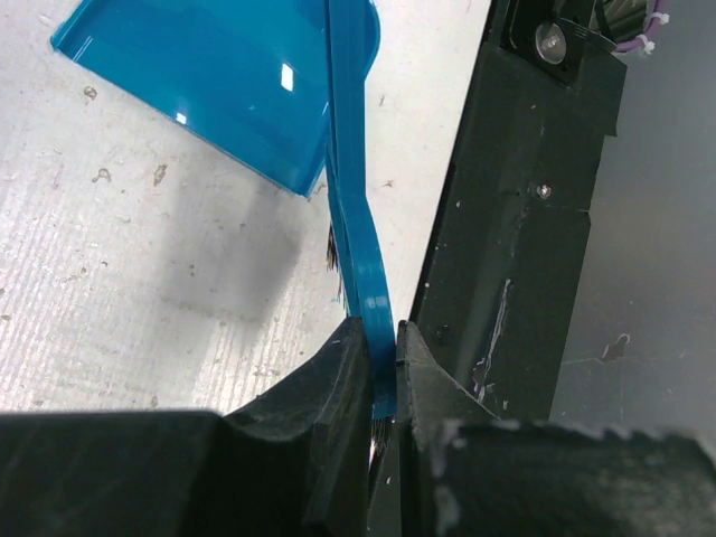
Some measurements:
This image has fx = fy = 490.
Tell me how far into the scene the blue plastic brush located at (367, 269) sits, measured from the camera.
12.8 cm
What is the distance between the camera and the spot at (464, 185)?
31.7 cm
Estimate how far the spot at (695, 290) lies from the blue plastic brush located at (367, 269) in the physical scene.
43.7 cm
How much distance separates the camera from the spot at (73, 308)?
22.9 cm
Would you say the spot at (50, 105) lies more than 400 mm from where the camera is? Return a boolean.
False
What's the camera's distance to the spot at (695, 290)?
42.9 cm
